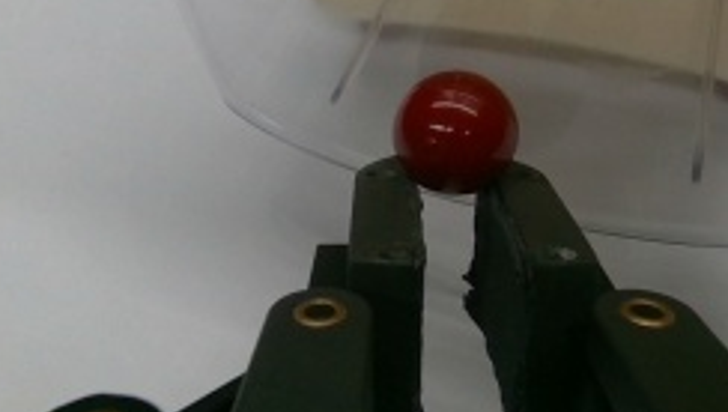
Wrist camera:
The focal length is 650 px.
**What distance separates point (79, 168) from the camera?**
0.182 metres

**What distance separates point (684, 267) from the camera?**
0.139 metres

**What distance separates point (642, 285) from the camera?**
0.138 metres

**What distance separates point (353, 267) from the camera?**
0.078 metres

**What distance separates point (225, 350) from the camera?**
0.149 metres

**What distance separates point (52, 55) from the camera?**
0.206 metres

